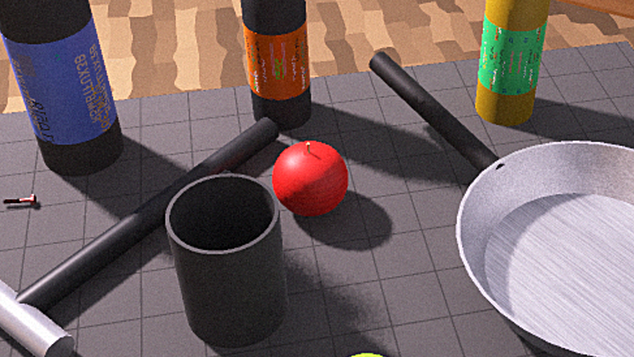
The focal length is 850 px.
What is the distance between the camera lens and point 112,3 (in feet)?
7.304

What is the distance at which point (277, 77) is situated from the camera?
82.1cm

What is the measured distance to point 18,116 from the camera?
900mm

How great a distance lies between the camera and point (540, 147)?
76.7 cm

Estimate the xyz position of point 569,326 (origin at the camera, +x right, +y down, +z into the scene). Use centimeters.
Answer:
(20.1, 11.8, 67.1)

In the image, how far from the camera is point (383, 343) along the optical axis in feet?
2.212

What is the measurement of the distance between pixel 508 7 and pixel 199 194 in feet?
1.081

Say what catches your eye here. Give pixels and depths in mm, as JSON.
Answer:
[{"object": "hammer", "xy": [94, 258], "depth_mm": 724}, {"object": "mug", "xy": [233, 279], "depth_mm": 623}, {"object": "pan", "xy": [592, 244], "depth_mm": 732}, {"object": "bottle", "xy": [275, 22], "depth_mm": 779}]

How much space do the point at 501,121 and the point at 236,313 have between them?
1.178 feet

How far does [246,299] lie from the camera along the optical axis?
642mm

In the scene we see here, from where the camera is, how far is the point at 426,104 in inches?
31.28

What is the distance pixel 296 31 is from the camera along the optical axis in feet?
2.607

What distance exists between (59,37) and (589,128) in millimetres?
510

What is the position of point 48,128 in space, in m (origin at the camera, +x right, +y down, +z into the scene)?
(-0.240, -0.045, 0.792)
